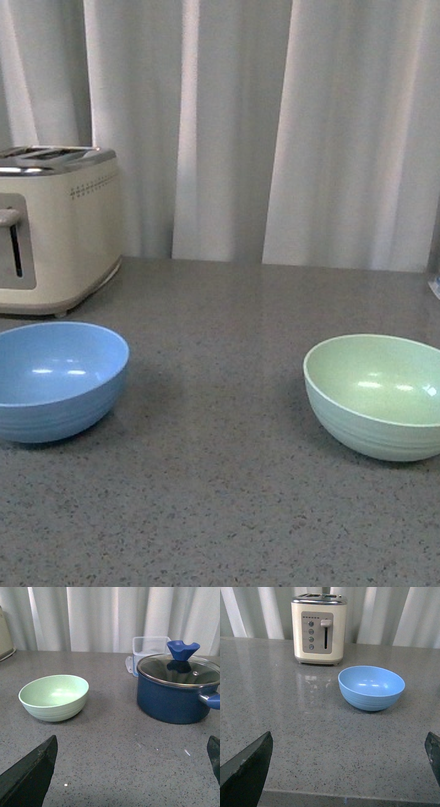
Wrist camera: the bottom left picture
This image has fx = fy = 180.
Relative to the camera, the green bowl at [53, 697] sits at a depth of 17 in.
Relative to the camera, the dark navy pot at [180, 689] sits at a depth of 12 in.
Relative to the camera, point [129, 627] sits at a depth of 28 in.
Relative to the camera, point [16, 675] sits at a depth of 23 in.
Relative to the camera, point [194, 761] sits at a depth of 11 in.
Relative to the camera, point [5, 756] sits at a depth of 12 in.
